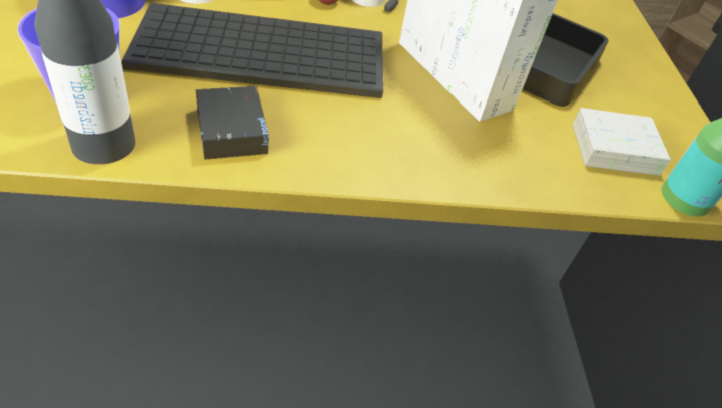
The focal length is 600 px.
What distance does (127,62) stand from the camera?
685 mm

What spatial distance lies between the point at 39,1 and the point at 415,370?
1.241m

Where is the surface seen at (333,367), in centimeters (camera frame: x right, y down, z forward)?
(-6.7, 40.1, 148.6)

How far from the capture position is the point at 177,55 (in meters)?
0.696

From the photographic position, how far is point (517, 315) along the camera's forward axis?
165.8 cm

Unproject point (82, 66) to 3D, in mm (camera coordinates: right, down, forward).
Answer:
(-234, -116, 509)

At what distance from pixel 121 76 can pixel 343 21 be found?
0.361 meters

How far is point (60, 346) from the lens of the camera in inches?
56.54

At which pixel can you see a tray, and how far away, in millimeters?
(564,60), 826 millimeters

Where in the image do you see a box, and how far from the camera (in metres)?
(231, 123), 0.615 metres

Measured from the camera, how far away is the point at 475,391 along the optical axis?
149.0cm

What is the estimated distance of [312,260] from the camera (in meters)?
1.693

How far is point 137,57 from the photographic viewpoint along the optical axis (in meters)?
0.689

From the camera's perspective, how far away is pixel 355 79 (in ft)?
2.329

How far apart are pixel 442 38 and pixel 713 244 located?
0.737 m

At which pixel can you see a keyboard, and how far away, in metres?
(256, 50), 0.725 metres

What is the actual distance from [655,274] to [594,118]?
2.401ft
